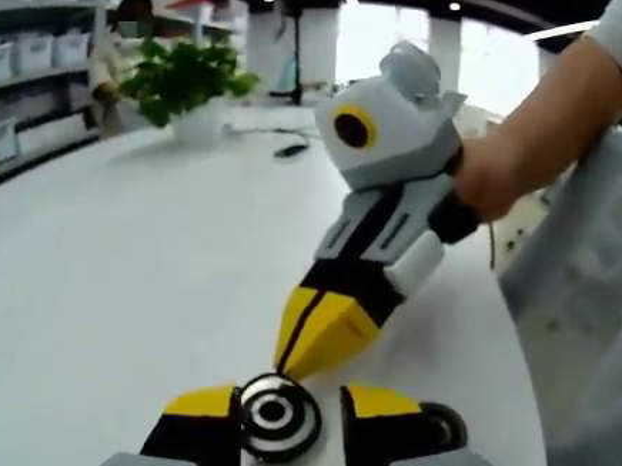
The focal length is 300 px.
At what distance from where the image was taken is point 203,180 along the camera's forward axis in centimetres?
48.3

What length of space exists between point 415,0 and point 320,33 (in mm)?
1768

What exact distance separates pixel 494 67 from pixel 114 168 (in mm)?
5241

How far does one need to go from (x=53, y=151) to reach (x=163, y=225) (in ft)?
7.598

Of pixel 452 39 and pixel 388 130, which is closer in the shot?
pixel 388 130

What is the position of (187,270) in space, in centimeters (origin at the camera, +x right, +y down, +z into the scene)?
(-11.1, 3.3, 25.7)

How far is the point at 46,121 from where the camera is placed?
5.394ft

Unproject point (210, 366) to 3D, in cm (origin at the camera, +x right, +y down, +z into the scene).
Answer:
(-6.2, 8.3, 16.8)

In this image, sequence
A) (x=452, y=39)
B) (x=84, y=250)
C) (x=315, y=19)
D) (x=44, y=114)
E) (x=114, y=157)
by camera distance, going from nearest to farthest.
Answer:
(x=84, y=250), (x=114, y=157), (x=44, y=114), (x=452, y=39), (x=315, y=19)

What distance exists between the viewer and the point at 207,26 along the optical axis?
2.910 metres

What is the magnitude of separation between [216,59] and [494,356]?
2.615ft

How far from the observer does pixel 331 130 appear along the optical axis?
0.179m

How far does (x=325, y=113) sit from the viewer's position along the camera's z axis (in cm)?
17.4

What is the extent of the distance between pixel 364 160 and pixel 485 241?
24.3cm

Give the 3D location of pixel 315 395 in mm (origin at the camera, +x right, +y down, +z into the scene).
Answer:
(4, 93, 156)

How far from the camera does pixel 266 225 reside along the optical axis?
0.338m

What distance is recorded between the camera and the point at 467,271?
0.274 m

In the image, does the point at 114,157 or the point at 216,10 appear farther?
the point at 216,10

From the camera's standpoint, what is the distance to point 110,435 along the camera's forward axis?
11.1cm

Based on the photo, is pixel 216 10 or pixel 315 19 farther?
pixel 315 19

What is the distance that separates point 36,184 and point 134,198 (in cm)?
43.2

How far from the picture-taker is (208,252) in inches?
11.18

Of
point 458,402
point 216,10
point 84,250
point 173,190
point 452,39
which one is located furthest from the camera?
point 452,39
